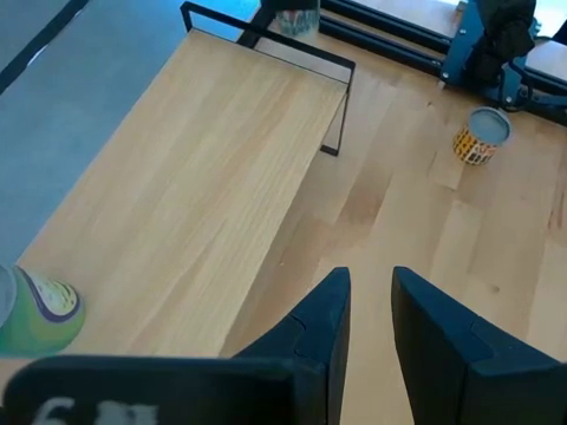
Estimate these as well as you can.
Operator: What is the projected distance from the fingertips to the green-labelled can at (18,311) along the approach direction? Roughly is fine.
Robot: Approximately 4 inches.
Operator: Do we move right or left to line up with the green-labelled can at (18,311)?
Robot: Left, as far as I can tell.
